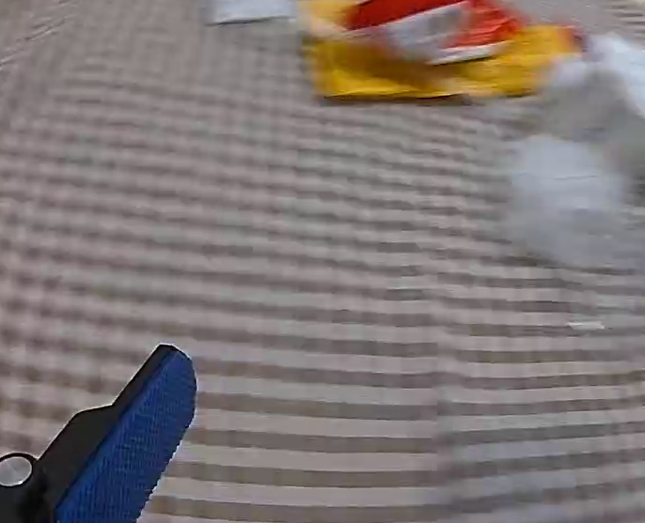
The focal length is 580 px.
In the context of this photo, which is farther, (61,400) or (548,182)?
(548,182)

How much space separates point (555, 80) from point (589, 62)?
2.2 centimetres

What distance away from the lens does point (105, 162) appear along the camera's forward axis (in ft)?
0.846

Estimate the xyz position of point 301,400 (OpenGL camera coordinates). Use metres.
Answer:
(-0.009, -0.052, -0.214)

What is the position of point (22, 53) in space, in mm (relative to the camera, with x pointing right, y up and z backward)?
(-178, 111, -286)

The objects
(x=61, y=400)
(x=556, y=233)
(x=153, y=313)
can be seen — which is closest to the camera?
(x=61, y=400)

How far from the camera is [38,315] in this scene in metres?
0.207

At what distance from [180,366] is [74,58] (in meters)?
0.250

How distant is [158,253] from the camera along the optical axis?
23.7 centimetres

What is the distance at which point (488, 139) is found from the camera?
343 millimetres

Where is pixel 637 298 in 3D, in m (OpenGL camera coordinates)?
(0.175, -0.025, -0.291)

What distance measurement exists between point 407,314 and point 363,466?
0.241ft

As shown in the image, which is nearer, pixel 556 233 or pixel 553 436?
pixel 553 436

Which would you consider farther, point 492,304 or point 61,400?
point 492,304

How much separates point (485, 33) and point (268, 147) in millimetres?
164

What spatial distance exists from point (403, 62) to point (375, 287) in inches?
5.82

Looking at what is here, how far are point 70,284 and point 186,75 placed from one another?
0.475ft

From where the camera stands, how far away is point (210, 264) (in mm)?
241

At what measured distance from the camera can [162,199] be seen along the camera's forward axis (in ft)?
0.836

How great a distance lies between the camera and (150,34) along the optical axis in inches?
12.59

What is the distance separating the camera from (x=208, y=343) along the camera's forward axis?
0.720ft

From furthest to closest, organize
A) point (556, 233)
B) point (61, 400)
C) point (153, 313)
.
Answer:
point (556, 233) > point (153, 313) > point (61, 400)

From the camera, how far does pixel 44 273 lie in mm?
217
